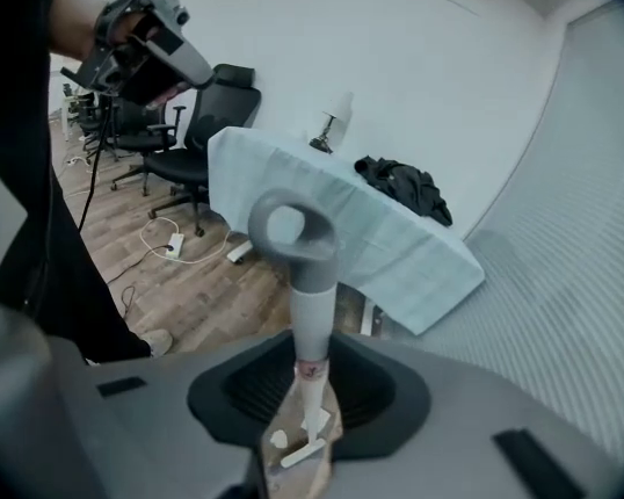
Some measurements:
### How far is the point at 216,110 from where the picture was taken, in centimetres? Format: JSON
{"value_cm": 99.2}

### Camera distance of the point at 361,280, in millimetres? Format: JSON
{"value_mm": 760}

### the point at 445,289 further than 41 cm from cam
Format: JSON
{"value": true}

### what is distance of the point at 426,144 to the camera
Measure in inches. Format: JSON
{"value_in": 32.2}

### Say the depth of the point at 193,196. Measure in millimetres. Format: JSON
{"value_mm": 1115}

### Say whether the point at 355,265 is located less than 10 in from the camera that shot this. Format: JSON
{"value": false}

